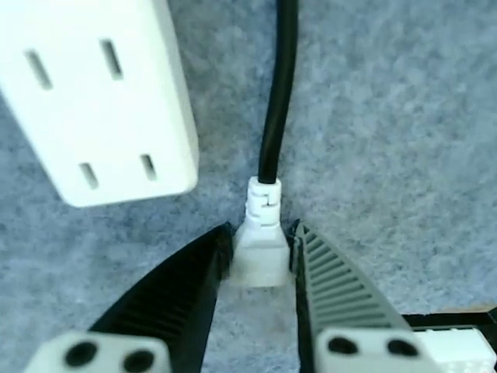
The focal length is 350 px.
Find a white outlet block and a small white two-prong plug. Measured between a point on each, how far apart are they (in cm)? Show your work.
White outlet block: pixel (102, 93), depth ~ 6.2 cm
Small white two-prong plug: pixel (260, 257), depth ~ 11.4 cm
Gap across the image ~ 4.9 cm
Depth gap = 11.4 - 6.2 = 5.2 cm
Distance = sqrt(gap across the image**2 + depth gap**2) = sqrt(4.9**2 + 5.2**2) = 7.1 cm
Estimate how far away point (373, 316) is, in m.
0.08
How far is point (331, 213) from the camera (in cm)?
11.8
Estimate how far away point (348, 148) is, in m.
0.10
